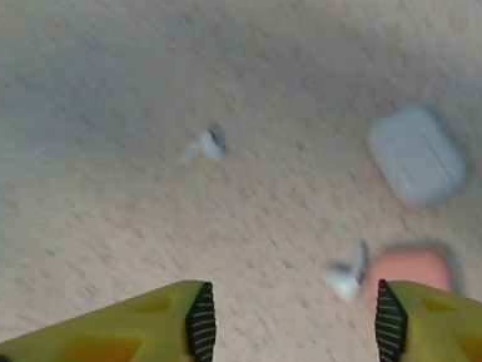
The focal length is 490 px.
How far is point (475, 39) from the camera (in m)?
0.332
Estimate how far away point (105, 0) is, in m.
0.390
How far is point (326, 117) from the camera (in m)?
0.325
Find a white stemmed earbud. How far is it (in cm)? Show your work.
Location: (344, 277)
Opposite edges: (333, 290), (367, 256)
Span in the image = √((367 − 333)² + (290 − 256)²) = 48 px
Physical span ≈ 2.8 cm
Distance from the camera = focal length × physical span / span in the image = 490 × 2.8 / 48 = 28.6 cm
